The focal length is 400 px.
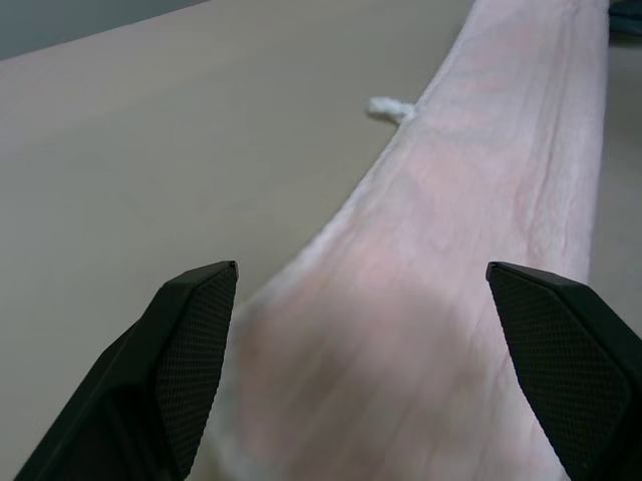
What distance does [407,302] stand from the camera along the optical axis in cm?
16.1

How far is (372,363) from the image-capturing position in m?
0.14

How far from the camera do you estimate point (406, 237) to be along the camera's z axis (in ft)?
0.61

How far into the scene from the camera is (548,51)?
0.30m

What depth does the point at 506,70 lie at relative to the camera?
0.29 meters

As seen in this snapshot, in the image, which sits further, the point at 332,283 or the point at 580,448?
the point at 332,283

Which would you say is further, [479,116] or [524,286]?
[479,116]

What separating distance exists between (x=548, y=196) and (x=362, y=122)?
125 millimetres

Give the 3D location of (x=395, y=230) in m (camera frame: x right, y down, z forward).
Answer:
(0.035, -0.005, 0.189)

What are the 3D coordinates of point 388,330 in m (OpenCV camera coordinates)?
(0.026, 0.034, 0.151)

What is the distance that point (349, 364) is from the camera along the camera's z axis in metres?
0.14

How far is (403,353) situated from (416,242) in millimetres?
59

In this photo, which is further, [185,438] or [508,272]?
[508,272]

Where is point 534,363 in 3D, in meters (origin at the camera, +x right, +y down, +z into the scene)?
(0.045, 0.026, 0.083)

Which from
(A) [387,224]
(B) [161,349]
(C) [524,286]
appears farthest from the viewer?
(A) [387,224]

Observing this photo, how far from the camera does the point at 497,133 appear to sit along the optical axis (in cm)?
24.2

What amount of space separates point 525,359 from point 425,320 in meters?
0.07

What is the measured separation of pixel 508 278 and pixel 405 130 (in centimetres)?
17.5

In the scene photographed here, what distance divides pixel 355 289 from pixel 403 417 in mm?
55

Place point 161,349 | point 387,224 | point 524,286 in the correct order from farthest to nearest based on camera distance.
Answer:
1. point 387,224
2. point 524,286
3. point 161,349

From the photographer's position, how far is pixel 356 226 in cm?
19.3

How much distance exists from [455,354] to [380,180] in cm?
10.8

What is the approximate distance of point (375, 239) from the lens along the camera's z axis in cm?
18.5
